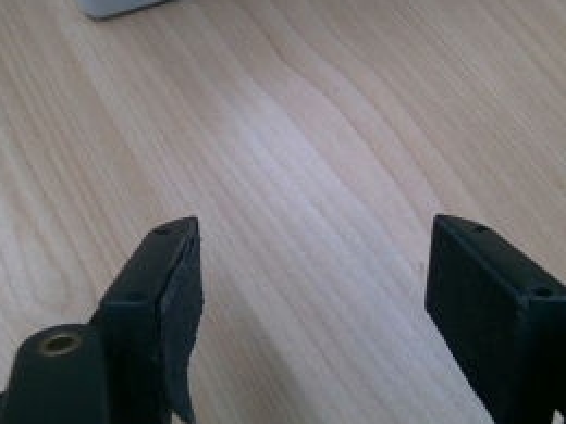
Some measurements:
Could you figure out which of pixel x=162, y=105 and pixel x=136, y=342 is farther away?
Pixel x=162, y=105
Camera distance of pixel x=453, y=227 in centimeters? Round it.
9 cm
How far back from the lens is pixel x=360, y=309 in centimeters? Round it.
16 cm
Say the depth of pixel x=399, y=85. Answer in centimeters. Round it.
19 cm
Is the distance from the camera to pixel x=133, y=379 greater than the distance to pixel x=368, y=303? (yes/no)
No
